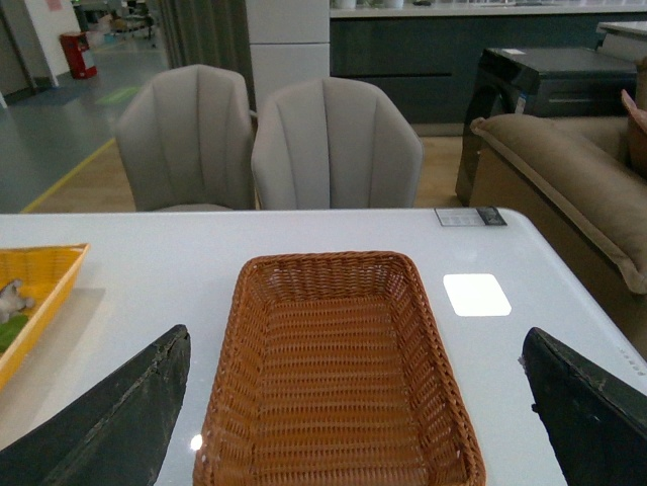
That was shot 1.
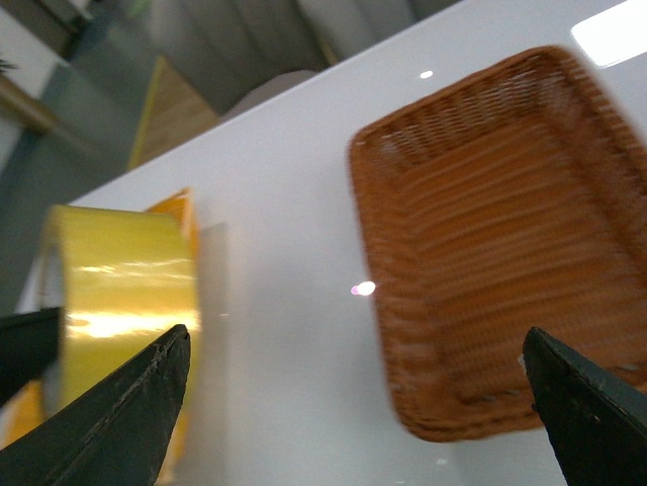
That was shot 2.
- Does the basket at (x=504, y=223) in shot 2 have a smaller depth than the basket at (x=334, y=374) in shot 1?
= yes
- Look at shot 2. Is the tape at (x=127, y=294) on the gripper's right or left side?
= left
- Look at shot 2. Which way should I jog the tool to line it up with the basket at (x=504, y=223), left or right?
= right
